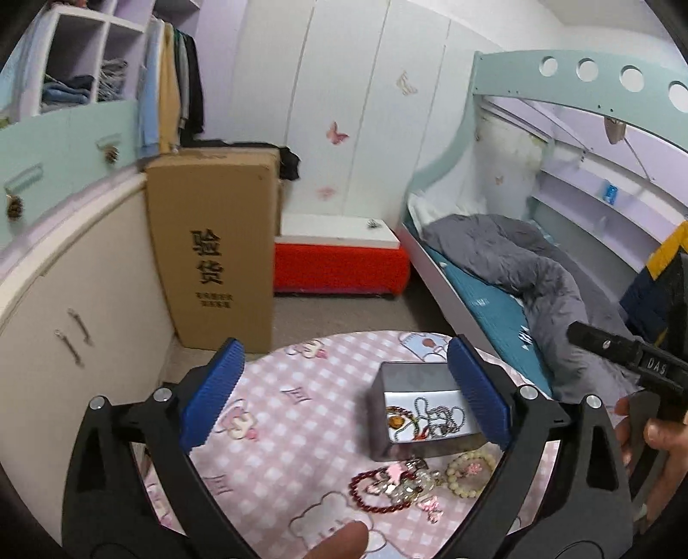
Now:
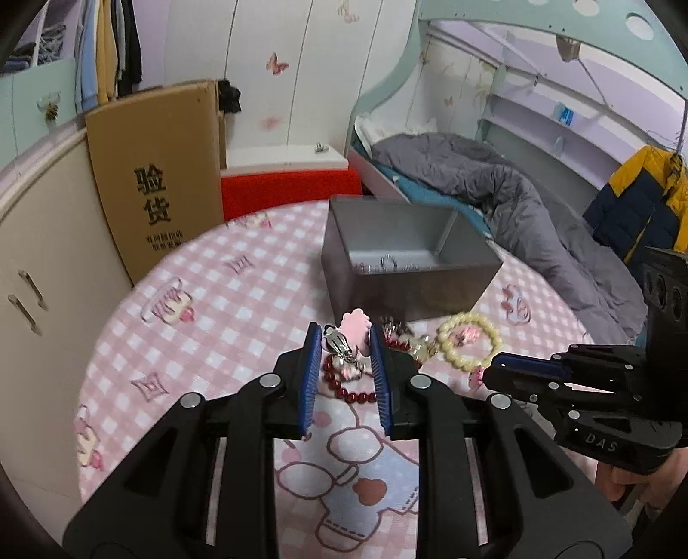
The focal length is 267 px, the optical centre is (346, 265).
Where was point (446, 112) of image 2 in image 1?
[496, 191]
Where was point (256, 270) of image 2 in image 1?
[310, 402]
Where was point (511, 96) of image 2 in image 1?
[559, 173]
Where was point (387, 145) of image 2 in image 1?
[438, 228]
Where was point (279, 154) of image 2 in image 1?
[333, 226]
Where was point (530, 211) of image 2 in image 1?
[567, 308]
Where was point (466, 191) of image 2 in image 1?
[509, 282]
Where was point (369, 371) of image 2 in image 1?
[387, 492]
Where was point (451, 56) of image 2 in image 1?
[503, 132]
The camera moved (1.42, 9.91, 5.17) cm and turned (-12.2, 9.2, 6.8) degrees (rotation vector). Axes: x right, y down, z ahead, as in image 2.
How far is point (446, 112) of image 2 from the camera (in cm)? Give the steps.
In image 1: (496, 191)
Lens distortion: too large to triangulate
Depth ≈ 160.3 cm
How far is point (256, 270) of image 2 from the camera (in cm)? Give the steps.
In image 1: (310, 402)
Lens distortion: too large to triangulate
Depth ≈ 24.1 cm
